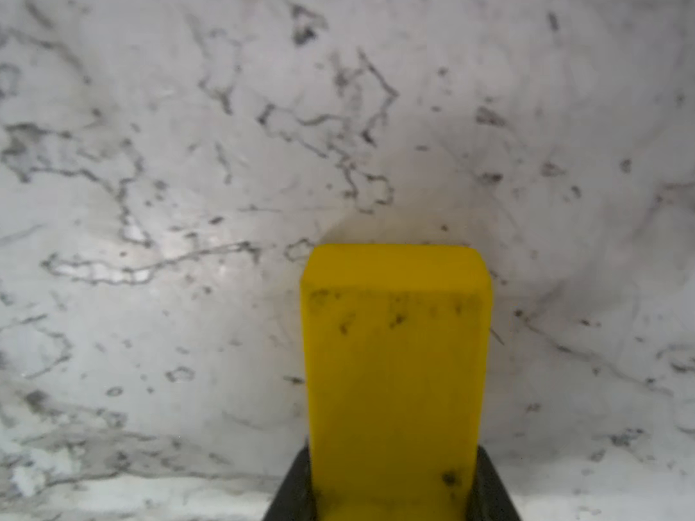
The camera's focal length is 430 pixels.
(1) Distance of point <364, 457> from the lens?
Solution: 7.9 cm.
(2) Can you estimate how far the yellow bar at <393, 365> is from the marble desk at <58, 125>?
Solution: 6.5 cm.
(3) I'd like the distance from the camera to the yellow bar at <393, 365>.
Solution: 7.2 cm.
